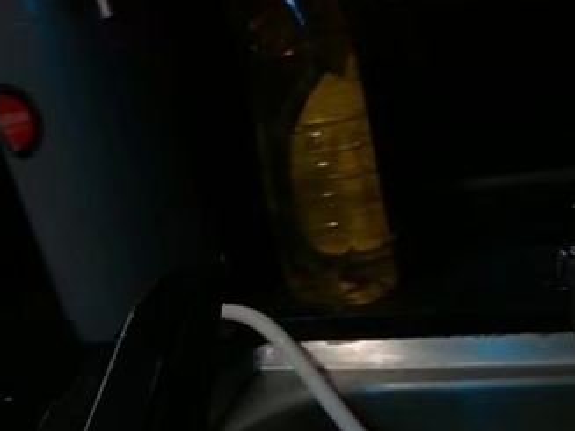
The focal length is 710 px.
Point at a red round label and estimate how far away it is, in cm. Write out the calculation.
Position in the image: (14, 116)
Edge pixels: (8, 94), (27, 151)
Span in pixels = sqrt((27 - 8)^2 + (151 - 94)^2) = 60 px
True span ≈ 3.7 cm
Depth = focal length * true span / span in pixels = 710 * 3.7 / 60 = 43.8 cm
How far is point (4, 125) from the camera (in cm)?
44.6
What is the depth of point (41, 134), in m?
0.437
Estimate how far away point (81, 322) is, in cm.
47.7
